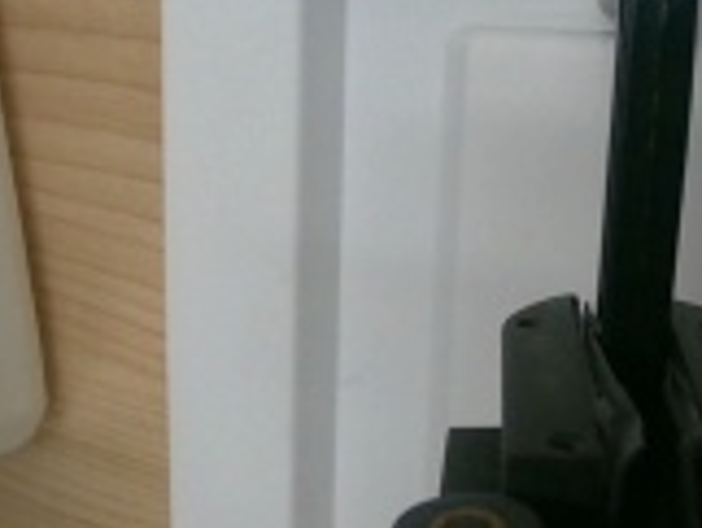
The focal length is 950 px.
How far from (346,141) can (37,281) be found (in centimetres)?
12.5

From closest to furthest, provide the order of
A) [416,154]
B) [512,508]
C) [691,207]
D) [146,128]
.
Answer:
1. [512,508]
2. [691,207]
3. [416,154]
4. [146,128]

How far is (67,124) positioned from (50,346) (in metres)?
0.057

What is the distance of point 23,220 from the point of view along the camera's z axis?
25.6cm

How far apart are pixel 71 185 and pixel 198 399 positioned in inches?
3.23

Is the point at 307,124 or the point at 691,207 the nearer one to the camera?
the point at 691,207

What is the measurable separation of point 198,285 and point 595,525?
0.388 feet

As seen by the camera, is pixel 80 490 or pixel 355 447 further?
pixel 80 490

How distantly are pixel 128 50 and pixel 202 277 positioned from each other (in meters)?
0.071

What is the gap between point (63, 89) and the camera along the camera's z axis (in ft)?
0.791

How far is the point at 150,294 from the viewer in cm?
23.4

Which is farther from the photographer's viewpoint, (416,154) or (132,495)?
(132,495)

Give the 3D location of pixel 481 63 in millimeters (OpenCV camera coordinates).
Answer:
(20, -30, 144)

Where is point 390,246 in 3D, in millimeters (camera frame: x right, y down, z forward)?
(7, -3, 159)

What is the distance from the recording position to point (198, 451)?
0.188 meters

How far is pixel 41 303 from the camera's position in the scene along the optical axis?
258 millimetres

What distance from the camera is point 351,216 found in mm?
164

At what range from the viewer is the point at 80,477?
0.262 meters

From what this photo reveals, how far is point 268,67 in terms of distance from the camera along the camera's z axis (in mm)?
164

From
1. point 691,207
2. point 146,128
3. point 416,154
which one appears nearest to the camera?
point 691,207

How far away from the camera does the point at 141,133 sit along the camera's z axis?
0.228 meters

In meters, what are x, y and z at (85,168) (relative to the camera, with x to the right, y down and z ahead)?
(-0.061, -0.022, 0.241)

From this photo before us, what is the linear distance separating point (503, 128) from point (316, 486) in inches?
2.91
